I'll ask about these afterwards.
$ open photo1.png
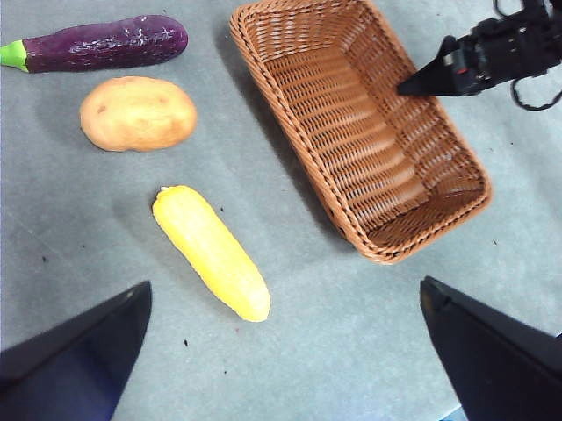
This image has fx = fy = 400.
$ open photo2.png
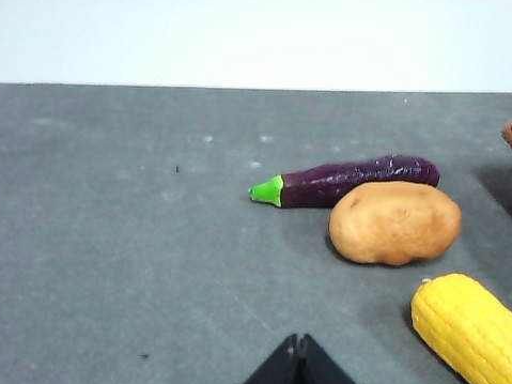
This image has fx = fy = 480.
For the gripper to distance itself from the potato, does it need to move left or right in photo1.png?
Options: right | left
right
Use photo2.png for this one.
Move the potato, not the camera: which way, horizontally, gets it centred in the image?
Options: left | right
left
